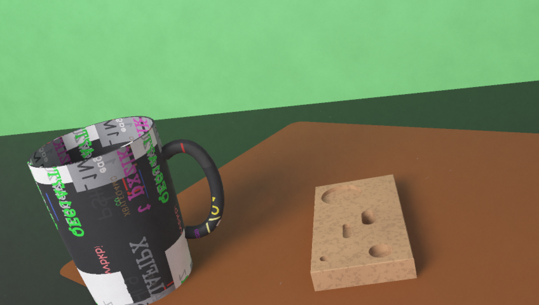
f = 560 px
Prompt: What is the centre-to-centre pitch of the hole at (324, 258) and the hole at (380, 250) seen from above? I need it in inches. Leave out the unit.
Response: 1.5

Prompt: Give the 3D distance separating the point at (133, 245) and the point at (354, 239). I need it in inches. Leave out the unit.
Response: 5.9

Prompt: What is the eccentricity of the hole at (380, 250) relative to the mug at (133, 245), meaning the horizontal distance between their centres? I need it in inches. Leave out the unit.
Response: 7.3

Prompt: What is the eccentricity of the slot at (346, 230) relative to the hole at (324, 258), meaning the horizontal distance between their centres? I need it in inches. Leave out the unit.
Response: 1.4

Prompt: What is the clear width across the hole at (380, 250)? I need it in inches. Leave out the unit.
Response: 0.6

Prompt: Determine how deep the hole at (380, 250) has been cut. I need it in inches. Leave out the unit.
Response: 0.2

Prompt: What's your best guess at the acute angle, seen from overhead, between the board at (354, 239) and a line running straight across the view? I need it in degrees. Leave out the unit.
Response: 84

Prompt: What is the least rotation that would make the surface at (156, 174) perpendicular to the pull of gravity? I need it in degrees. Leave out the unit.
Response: 89

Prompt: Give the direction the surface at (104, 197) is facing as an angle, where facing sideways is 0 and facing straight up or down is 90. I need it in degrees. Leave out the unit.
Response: 1

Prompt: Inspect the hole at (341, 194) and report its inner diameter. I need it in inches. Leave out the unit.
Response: 1.3

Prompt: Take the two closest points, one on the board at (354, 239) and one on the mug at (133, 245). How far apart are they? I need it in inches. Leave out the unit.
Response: 2.7

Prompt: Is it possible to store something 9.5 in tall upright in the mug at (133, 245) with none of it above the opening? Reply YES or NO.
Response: NO

